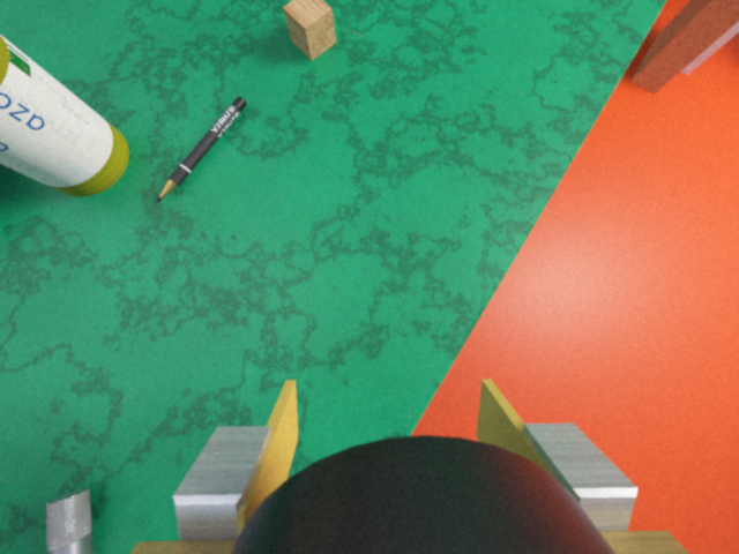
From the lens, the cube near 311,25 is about 225 mm away.
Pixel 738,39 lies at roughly 1156 mm from the camera.
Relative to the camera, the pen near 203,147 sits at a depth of 227 mm.
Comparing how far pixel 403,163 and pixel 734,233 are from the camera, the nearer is pixel 403,163.
